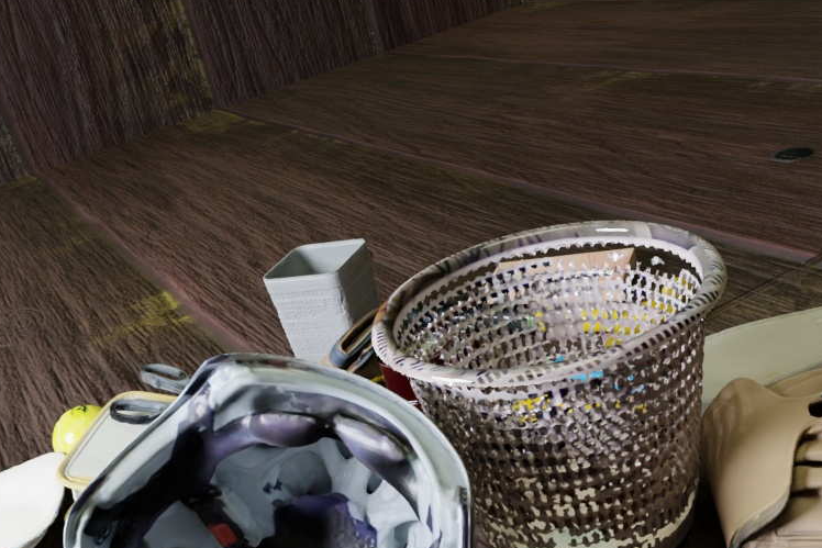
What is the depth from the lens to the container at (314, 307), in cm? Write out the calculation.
Edges: (287, 252), (329, 352)
True size across the line of sight ≈ 11.5 cm
Size in pixels = √((329 - 287)² + (352 - 252)²) = 108 px
Focal length ≈ 1010 px
Distance from the camera = focal length · true size / size in pixels = 1010 · 11.5 / 108 = 107.5 cm
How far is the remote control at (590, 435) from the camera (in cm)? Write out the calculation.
Edges: (521, 434), (668, 440)
True size across the line of sight ≈ 11.8 cm
Size in pixels = √((668 - 521)² + (440 - 434)²) = 147 px
Distance from the camera = focal length · true size / size in pixels = 1010 · 11.8 / 147 = 81.1 cm
